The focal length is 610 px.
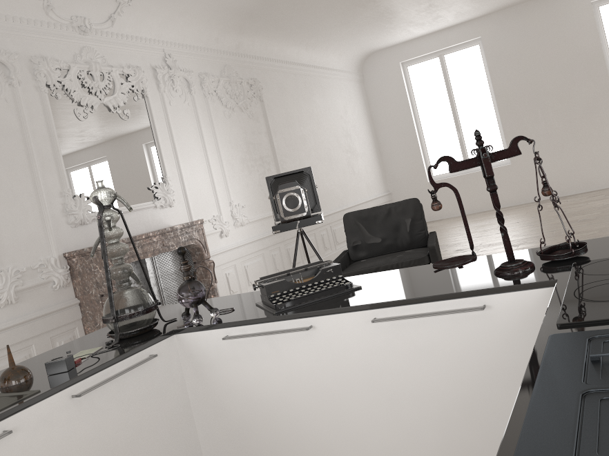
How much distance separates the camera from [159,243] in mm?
6087

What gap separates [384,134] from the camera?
1313cm

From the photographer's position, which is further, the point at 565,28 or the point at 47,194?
the point at 565,28

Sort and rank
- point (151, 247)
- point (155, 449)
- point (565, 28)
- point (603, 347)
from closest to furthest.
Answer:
point (603, 347) < point (155, 449) < point (151, 247) < point (565, 28)

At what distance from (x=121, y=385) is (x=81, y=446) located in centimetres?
24

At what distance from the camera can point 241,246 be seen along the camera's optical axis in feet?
26.4

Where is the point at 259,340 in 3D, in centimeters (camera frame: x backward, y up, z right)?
(-229, -41, -17)

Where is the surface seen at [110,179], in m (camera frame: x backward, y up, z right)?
(-6.29, 0.50, -1.99)

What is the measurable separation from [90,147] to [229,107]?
2.65 metres

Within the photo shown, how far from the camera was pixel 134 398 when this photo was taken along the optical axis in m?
2.24

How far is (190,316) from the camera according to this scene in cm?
259

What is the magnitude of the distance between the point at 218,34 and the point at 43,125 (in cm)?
337

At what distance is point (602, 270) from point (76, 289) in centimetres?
493

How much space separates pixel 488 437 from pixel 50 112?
5.10 meters

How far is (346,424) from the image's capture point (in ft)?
7.13

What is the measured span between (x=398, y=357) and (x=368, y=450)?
0.37m

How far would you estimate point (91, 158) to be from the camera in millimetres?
6105

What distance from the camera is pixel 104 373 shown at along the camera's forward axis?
214cm

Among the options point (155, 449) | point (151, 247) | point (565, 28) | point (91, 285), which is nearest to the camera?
point (155, 449)

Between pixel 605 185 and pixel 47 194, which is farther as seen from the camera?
pixel 605 185

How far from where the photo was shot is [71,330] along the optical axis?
18.3 ft

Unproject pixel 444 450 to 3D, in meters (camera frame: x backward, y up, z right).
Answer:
(-2.02, -0.72, 0.45)

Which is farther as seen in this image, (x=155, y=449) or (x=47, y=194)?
(x=47, y=194)
